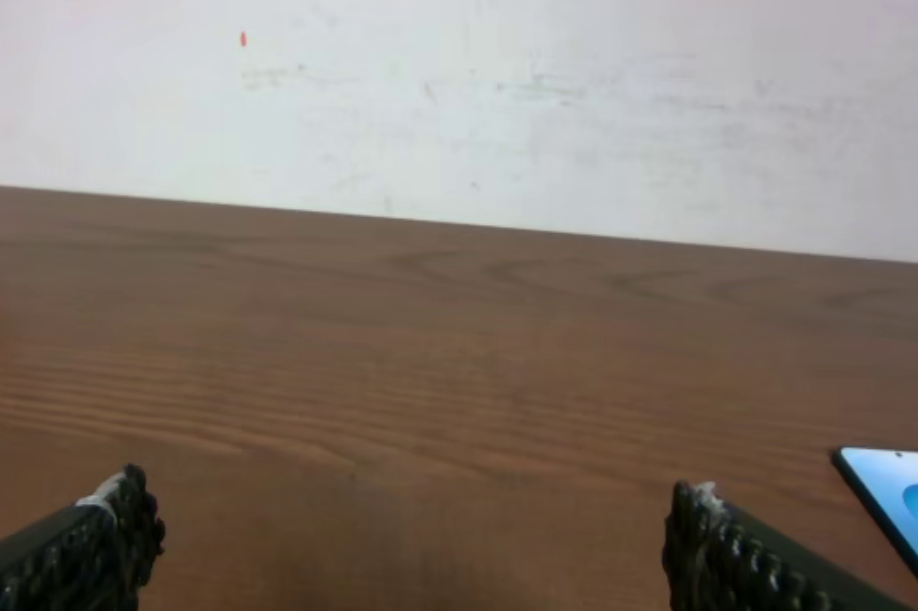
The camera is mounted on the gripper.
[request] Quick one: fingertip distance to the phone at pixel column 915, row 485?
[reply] 36.8 centimetres
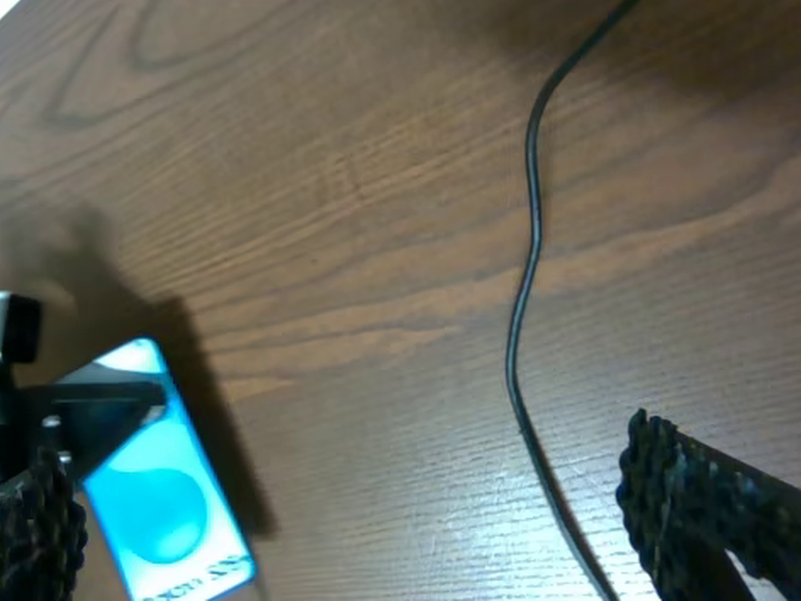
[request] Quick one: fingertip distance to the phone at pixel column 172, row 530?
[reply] 27.3 centimetres
